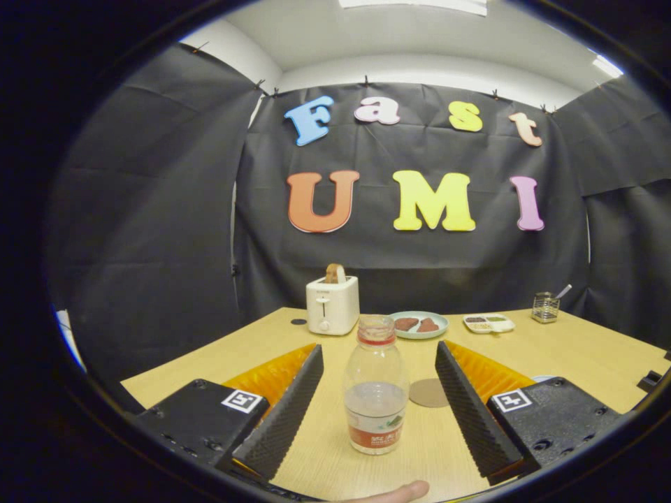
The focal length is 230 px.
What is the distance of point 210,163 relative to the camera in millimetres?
800

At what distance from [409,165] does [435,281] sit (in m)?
0.556

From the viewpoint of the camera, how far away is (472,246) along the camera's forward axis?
30.76 inches

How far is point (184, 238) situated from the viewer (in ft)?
2.396

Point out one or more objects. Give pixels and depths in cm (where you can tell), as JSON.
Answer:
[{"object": "pale wooden table", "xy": [588, 356]}, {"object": "round brown coaster", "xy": [429, 392], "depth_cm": 27.9}, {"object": "small divided white dish", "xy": [488, 323], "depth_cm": 54.8}]

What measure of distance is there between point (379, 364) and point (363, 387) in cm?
2.8

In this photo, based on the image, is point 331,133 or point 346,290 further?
point 331,133

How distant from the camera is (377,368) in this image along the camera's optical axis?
150mm

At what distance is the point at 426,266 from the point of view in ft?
2.657

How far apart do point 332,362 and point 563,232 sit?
3.840ft

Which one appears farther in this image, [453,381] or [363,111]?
[363,111]

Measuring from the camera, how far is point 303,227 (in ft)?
3.037

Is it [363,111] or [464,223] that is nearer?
[464,223]

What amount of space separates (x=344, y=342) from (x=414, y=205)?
0.637 meters

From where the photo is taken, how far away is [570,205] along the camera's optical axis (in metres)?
0.665

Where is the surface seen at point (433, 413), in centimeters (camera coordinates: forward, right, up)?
(22.2, 12.5, -26.6)

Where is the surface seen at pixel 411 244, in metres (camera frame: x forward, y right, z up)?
(0.835, 0.286, 0.030)

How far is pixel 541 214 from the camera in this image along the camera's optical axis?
714mm
